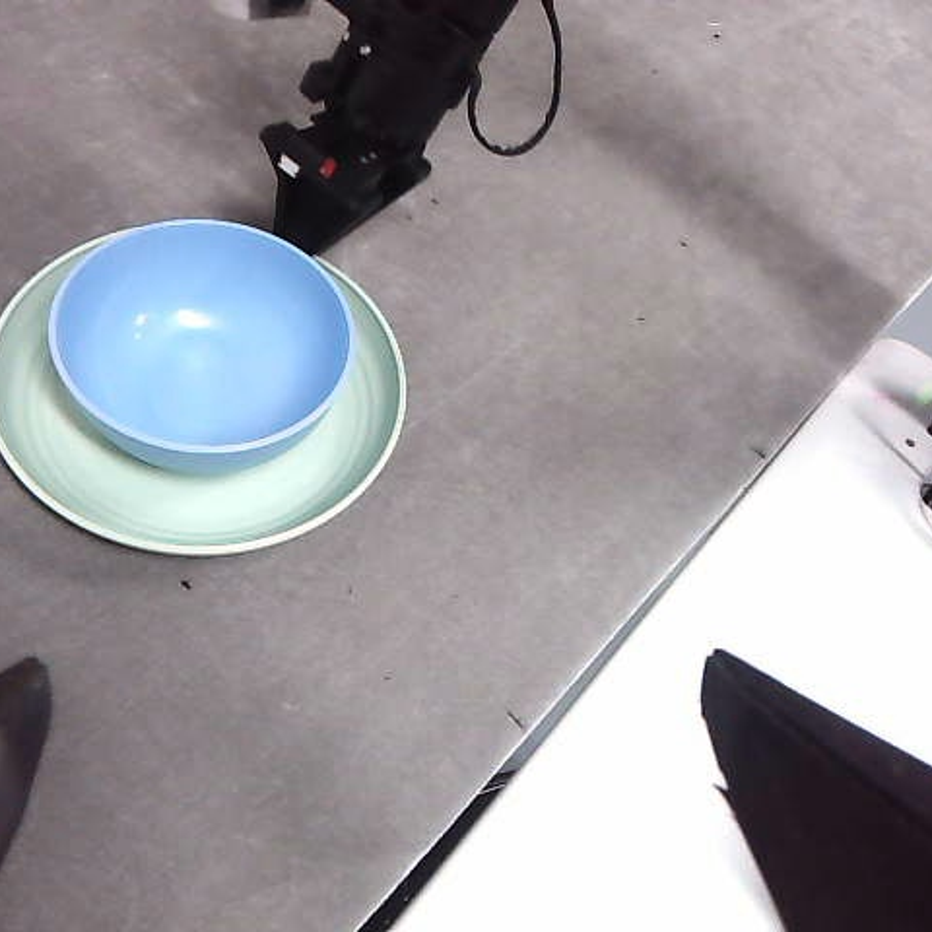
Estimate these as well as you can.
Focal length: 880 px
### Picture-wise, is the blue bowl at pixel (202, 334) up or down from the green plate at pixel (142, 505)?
up

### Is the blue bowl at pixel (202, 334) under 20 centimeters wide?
yes

